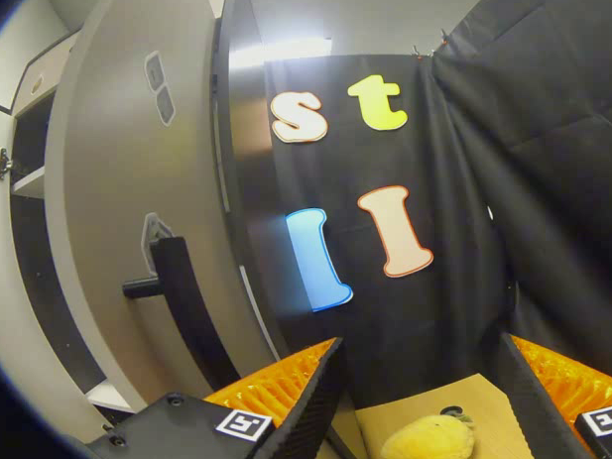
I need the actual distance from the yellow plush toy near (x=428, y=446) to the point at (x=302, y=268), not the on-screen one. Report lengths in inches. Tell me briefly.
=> Somewhere around 21.7 inches.
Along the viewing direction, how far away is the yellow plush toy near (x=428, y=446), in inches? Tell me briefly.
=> 16.2 inches.
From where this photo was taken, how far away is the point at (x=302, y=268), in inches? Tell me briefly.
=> Depth: 31.7 inches.
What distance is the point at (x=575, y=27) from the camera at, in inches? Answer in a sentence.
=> The depth is 14.4 inches.
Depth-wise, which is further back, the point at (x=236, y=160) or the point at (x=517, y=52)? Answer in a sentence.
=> The point at (x=517, y=52) lies farther out.
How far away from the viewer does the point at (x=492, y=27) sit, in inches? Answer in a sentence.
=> That's 26.3 inches.
